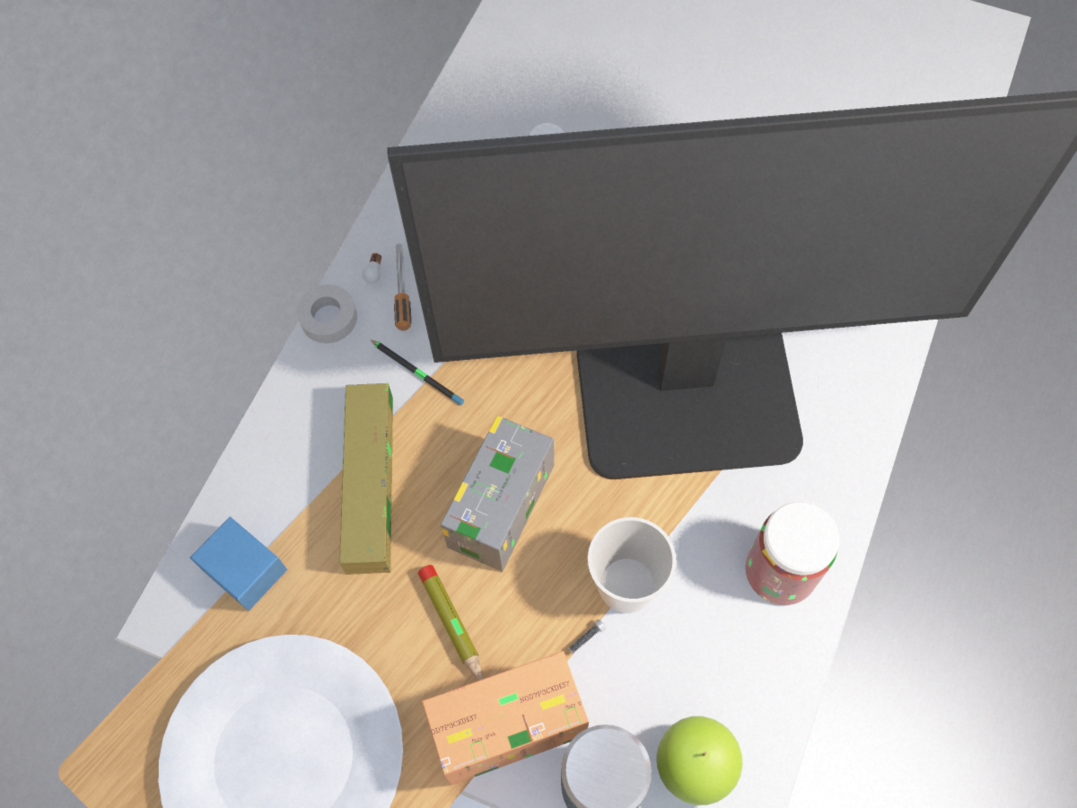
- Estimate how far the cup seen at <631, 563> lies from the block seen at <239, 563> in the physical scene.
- 37.6 centimeters
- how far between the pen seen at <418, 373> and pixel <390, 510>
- 15.4 centimeters
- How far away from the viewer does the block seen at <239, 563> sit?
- 107.3 centimeters
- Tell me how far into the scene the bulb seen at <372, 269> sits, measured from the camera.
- 123.7 centimeters
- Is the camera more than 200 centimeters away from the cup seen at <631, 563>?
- no
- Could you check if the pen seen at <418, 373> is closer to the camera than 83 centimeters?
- no
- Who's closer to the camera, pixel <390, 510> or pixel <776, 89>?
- pixel <390, 510>
